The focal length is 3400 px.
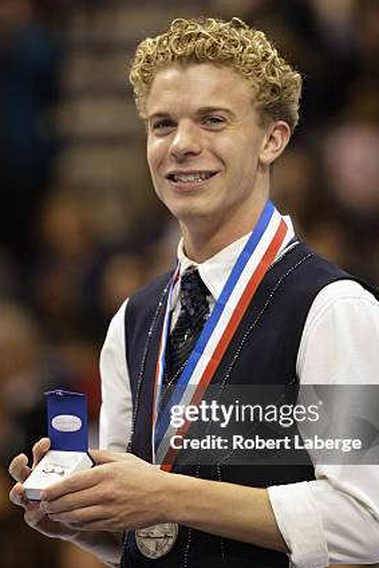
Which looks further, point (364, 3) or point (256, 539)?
point (364, 3)

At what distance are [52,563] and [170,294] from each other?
6.32m

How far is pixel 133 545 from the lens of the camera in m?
5.75

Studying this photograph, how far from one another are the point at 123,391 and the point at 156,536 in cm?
65

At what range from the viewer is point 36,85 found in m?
16.9

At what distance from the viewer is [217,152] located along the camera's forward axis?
18.7 feet

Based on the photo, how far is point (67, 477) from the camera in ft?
16.7

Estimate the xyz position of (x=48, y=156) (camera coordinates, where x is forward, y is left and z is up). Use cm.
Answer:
(1749, 72, 66)

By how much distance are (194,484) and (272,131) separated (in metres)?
0.88

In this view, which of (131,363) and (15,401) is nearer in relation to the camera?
(131,363)

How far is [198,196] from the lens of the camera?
5707mm

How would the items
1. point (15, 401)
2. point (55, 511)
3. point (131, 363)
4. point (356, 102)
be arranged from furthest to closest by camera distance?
point (356, 102) → point (15, 401) → point (131, 363) → point (55, 511)

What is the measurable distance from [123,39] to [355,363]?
546 inches

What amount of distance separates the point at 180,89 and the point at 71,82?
1312cm

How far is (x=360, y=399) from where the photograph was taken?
541 centimetres

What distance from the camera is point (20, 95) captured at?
16.8 metres

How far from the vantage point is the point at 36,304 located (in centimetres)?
1590

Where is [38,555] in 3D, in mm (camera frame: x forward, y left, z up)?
(12222, 544, -975)

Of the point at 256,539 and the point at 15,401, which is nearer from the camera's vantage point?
the point at 256,539

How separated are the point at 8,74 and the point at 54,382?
10.5ft

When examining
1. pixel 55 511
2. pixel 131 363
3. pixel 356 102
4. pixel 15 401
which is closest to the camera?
pixel 55 511

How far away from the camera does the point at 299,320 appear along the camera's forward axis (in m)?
5.53

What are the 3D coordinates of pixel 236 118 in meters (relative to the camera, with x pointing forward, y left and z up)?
(5.73, -0.08, 0.28)
